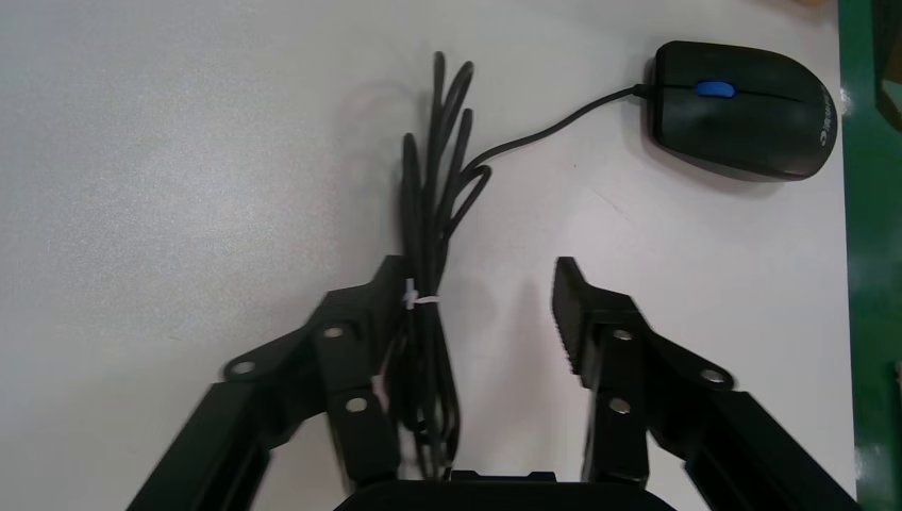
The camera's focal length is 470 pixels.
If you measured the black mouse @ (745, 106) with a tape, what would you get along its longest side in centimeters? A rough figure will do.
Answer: Probably 9 centimeters.
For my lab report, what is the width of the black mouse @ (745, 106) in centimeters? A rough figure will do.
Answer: Best guess: 5 centimeters.
